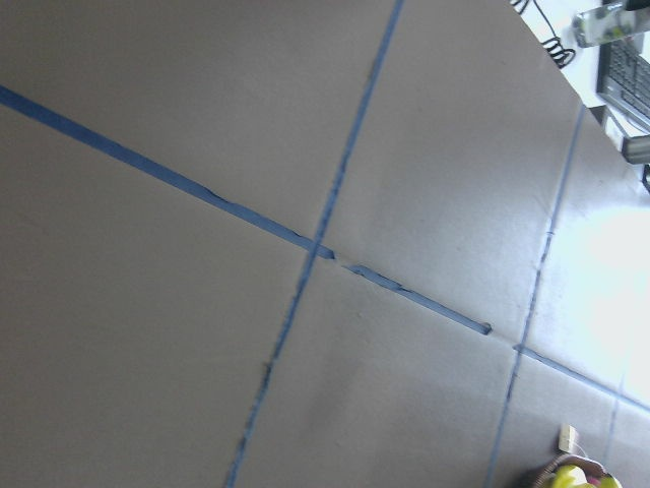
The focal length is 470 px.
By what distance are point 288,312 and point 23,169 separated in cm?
22.0

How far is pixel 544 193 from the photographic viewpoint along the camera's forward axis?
67.7 cm

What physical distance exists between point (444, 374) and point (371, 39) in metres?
0.372

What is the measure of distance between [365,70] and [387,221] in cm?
14.7

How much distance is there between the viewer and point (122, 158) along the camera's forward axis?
1.042 feet

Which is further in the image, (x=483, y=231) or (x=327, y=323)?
(x=483, y=231)

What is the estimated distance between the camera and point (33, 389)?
290 mm

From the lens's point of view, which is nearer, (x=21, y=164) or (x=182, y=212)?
(x=21, y=164)

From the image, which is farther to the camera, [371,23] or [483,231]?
[483,231]

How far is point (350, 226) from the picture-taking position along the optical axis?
0.448m

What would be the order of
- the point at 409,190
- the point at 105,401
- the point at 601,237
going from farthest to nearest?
1. the point at 601,237
2. the point at 409,190
3. the point at 105,401

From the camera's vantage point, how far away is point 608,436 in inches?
34.38

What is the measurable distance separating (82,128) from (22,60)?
0.160 feet

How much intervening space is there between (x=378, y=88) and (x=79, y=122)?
0.275 metres

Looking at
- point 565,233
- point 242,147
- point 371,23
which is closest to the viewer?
point 242,147

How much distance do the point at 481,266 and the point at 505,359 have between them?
14.1 centimetres

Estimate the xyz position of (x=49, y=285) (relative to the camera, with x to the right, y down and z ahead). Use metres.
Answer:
(-0.172, 0.024, 0.293)

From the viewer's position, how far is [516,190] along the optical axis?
2.060 ft

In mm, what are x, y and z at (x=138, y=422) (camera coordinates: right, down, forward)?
(-131, 123, 331)

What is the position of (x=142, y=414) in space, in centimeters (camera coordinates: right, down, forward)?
(-12.9, 11.8, 33.2)

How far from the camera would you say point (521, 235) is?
64.2 centimetres

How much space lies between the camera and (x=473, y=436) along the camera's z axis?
593mm

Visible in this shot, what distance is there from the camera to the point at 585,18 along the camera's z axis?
89.0cm
